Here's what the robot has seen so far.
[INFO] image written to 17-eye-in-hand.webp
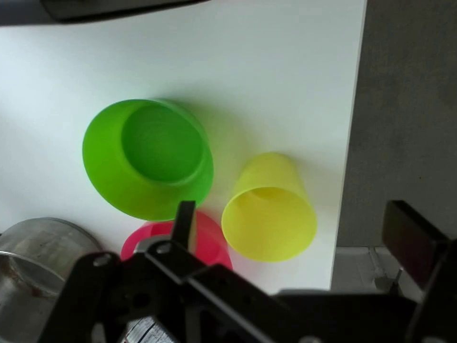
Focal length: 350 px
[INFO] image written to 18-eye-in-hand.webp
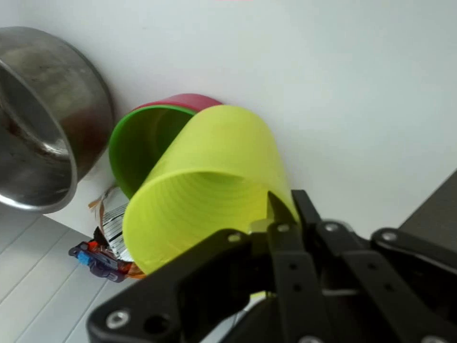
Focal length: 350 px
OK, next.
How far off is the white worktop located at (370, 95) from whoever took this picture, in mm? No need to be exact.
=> 247 mm
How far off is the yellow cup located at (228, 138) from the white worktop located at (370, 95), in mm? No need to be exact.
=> 134 mm
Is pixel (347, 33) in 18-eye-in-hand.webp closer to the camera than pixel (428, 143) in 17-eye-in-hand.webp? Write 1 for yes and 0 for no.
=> 1
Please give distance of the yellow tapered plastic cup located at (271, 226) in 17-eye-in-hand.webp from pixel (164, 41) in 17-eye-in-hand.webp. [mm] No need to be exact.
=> 193 mm
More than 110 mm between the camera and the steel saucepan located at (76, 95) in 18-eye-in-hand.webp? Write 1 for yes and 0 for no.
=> 1
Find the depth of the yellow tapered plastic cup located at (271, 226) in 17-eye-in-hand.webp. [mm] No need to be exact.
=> 328 mm
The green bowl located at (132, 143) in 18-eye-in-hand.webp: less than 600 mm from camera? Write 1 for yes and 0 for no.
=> 1
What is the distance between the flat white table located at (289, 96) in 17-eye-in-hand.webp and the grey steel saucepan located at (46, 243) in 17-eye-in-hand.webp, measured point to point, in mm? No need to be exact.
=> 284 mm
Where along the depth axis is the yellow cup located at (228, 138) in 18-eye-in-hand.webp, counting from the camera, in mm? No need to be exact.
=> 166 mm
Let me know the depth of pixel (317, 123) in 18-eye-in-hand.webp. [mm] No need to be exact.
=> 269 mm
